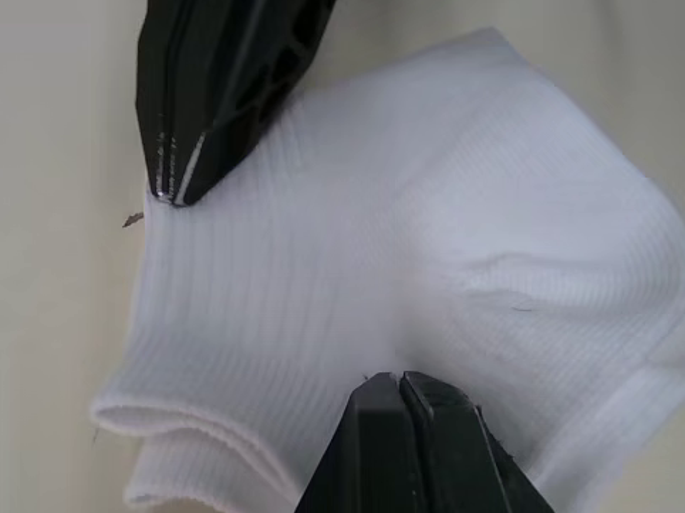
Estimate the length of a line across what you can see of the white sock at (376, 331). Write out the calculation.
Actual span ~ 10.8 cm
Edge pixels: (108, 427), (681, 222)
Span in the image = sqrt((681 - 108)**2 + (427 - 222)**2) = 609 px
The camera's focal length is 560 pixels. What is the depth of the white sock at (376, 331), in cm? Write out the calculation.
Distance from the camera = focal length * actual span / span in the image = 560 * 10.8 / 609 = 9.9 cm
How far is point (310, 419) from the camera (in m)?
0.091
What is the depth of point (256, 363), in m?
0.095
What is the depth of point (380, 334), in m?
0.101
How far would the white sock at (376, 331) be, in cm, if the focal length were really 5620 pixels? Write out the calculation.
Distance from the camera = focal length * actual span / span in the image = 5620 * 10.8 / 609 = 99.7 cm
